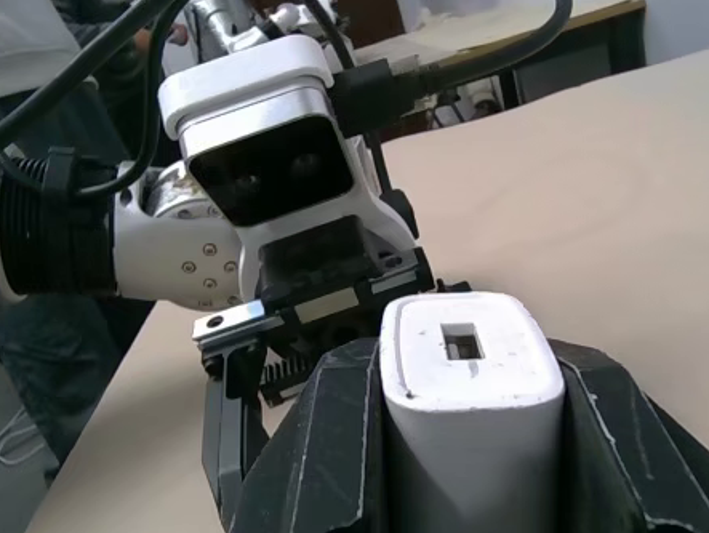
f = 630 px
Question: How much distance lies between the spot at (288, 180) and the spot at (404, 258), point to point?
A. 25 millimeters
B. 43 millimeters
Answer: B. 43 millimeters

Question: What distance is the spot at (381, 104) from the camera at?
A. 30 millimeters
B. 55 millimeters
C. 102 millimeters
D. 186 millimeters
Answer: D. 186 millimeters

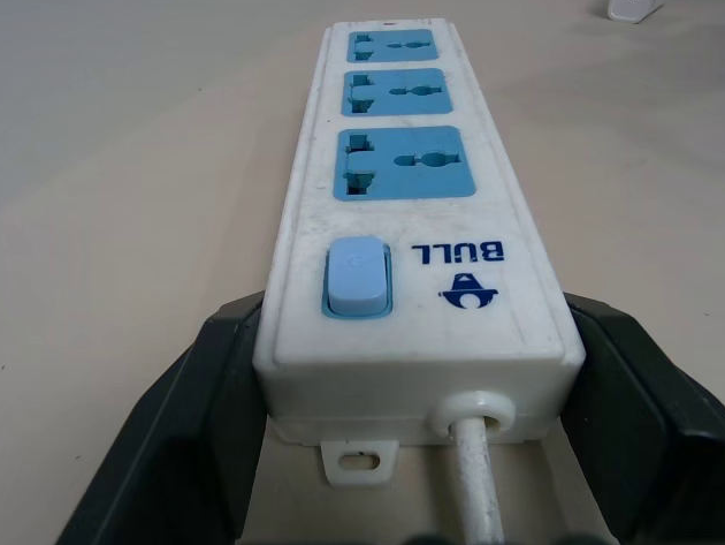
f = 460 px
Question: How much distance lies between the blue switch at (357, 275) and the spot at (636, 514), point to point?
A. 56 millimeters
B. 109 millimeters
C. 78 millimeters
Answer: A. 56 millimeters

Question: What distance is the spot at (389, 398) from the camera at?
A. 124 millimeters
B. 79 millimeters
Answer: B. 79 millimeters

